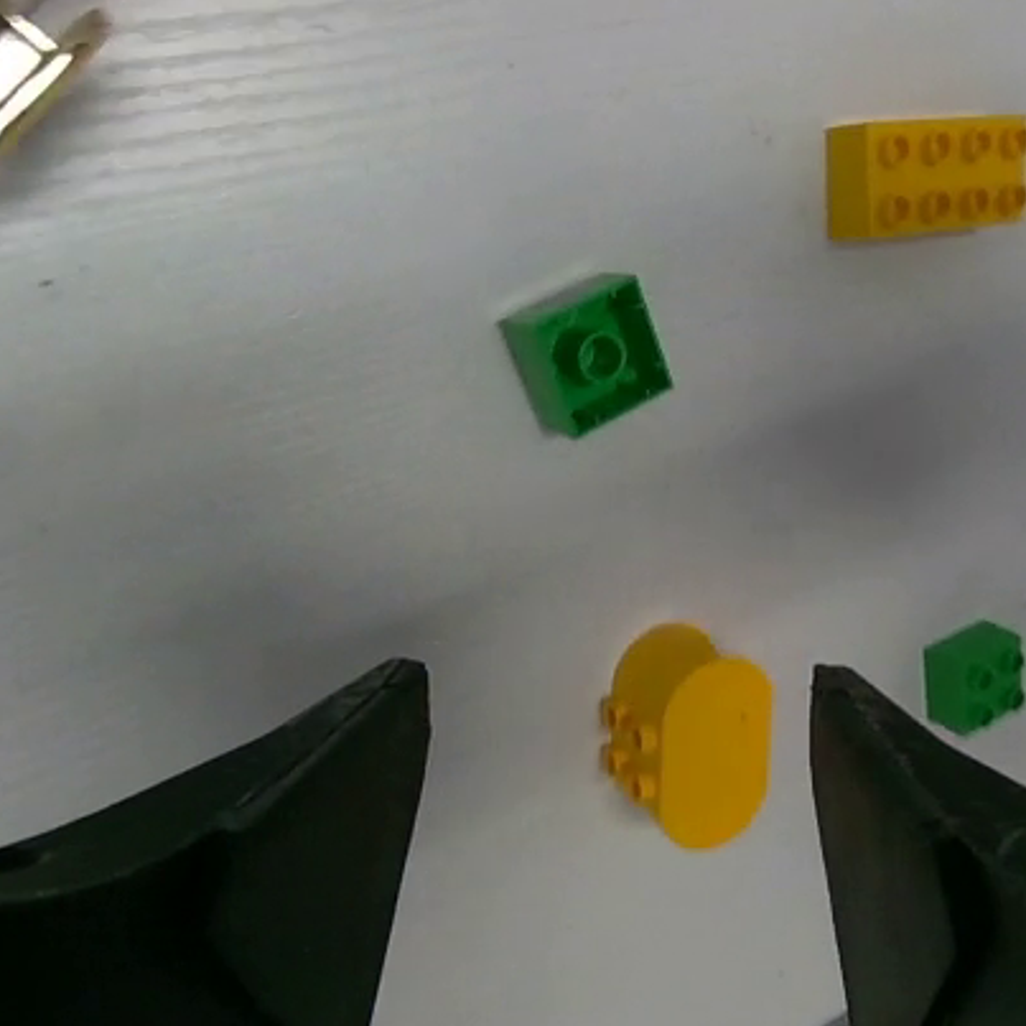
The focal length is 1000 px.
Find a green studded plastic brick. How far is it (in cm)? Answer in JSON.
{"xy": [586, 352], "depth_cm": 25.4}
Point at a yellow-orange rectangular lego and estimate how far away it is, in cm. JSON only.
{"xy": [927, 174], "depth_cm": 28.9}
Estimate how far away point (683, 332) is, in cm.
28.6
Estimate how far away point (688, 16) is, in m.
0.26
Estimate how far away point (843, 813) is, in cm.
12.3
